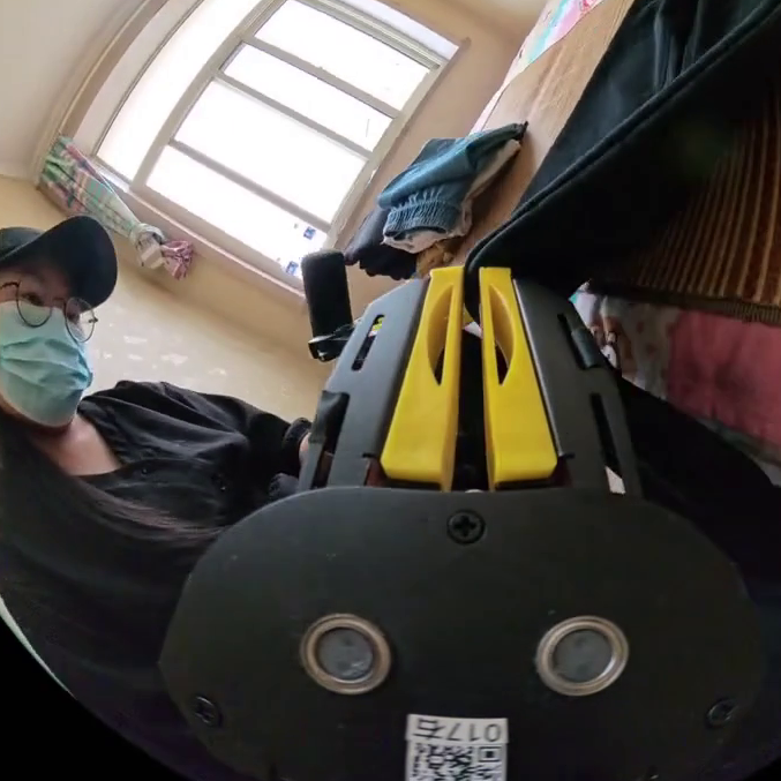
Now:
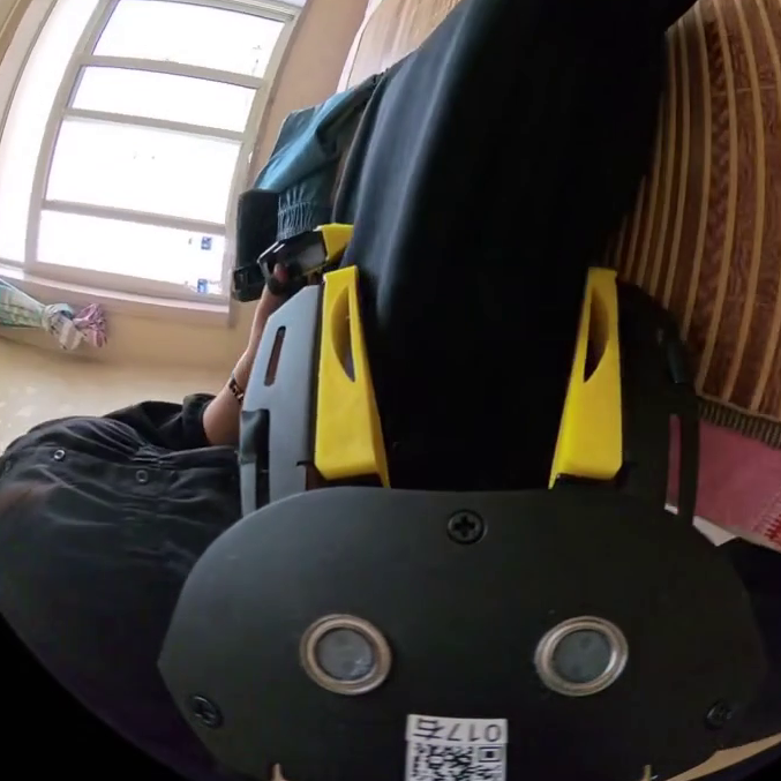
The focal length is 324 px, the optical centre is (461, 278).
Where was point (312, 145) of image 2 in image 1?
[460, 157]
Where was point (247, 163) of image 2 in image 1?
[369, 177]
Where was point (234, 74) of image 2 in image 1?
[377, 100]
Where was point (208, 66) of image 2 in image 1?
[356, 84]
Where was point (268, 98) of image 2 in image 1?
[402, 129]
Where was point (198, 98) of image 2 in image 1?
[340, 109]
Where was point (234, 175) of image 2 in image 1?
[353, 185]
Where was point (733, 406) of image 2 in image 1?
[780, 306]
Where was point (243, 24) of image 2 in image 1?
[394, 60]
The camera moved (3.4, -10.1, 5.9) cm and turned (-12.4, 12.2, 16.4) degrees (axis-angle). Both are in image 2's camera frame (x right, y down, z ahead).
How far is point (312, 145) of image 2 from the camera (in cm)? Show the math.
In image 1: (460, 157)
Lens distortion: too large to triangulate
Estimated depth ~ 39.1 cm
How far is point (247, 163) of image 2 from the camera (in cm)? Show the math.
In image 1: (369, 177)
Lens distortion: too large to triangulate
Estimated depth ~ 134.6 cm
